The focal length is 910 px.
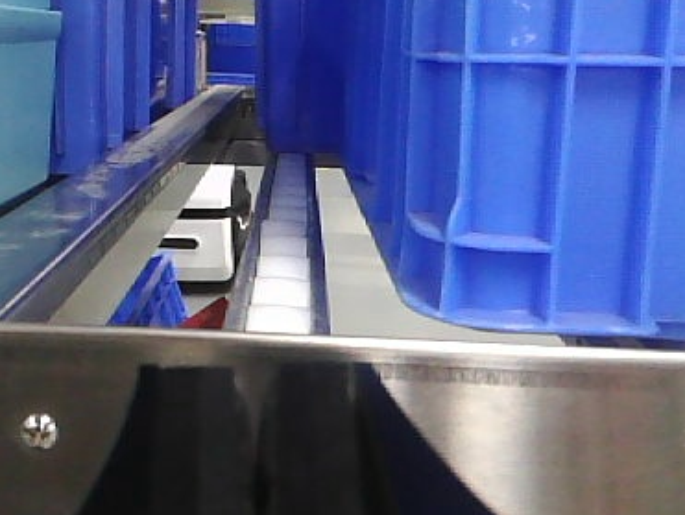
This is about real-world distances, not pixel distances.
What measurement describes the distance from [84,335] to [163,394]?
126 millimetres

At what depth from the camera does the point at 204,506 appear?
0.085 meters

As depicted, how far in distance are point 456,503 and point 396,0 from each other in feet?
1.052

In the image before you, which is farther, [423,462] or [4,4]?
[4,4]

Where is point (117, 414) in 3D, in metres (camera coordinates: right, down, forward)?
(-0.055, 0.039, 0.225)

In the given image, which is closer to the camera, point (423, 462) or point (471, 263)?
point (423, 462)

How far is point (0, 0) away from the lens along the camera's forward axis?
0.427 m

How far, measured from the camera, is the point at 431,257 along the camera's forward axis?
0.308m

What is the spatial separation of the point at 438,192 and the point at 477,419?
10.1cm

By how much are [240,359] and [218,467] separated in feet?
0.443

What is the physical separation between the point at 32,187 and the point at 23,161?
0.030m

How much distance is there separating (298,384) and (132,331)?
0.415 ft

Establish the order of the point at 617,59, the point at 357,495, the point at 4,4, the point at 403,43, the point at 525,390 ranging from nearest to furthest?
the point at 357,495
the point at 525,390
the point at 617,59
the point at 403,43
the point at 4,4

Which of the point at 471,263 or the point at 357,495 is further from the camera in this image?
the point at 471,263

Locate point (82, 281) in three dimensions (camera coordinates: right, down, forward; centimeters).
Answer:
(-9.7, 0.9, 33.6)

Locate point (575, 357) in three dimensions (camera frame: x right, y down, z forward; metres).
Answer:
(0.054, 0.023, 0.226)

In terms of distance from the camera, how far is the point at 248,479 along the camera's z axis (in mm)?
90

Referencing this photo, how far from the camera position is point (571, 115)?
0.930ft

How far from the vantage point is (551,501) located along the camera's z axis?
0.762 ft

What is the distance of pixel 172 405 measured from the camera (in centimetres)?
10.0

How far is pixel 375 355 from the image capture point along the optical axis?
0.749 ft

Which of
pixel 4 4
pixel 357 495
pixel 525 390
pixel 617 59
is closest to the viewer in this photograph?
pixel 357 495

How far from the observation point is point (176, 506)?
0.277 feet
